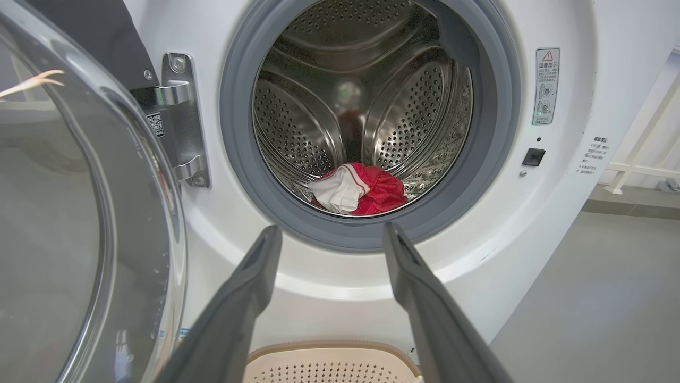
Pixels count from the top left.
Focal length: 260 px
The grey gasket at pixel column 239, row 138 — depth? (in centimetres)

Roughly 27.1 centimetres from the viewpoint.

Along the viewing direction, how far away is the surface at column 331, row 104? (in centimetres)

The camera is 57.1 centimetres from the surface at column 331, row 104.

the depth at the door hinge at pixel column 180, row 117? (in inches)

It's about 9.7 inches away.

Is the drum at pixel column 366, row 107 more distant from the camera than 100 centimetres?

No

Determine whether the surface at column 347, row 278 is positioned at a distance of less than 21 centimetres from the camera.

No

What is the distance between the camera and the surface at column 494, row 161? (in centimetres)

I'd estimate 29.4 centimetres.

